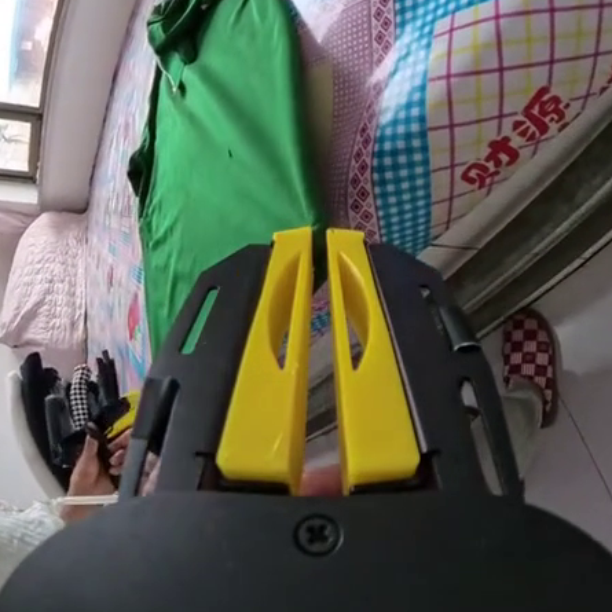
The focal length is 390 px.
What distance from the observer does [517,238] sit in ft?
1.325

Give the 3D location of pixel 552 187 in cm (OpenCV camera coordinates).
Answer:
(26.8, -12.1, 35.4)

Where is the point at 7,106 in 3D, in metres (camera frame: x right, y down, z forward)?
(-1.941, -1.167, 1.836)

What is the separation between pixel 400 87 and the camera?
25.1 centimetres

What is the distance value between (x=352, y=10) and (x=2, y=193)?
3.011 m

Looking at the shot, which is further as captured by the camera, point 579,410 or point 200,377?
point 579,410

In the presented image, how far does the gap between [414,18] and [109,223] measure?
1.344 meters

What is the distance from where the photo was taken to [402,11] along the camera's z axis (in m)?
0.244

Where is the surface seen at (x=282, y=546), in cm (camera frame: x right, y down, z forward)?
(-0.4, 3.4, 5.0)

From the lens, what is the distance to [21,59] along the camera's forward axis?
64.59 inches

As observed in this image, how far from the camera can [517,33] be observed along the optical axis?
0.587 ft

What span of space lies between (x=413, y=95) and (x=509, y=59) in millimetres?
74

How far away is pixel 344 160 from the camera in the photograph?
1.003 feet

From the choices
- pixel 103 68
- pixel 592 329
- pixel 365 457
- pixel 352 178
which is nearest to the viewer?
pixel 365 457

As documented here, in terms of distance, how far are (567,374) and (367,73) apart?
3.311ft

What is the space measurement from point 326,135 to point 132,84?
1.213 meters

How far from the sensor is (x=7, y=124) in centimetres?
195.9

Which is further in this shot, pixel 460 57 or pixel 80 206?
pixel 80 206

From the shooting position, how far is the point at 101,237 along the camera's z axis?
154.7 centimetres

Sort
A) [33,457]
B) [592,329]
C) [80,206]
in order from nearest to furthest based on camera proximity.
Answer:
1. [592,329]
2. [33,457]
3. [80,206]

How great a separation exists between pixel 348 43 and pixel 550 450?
1.159 m

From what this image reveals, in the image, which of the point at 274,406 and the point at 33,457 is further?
the point at 33,457

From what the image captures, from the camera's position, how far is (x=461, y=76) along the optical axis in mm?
212
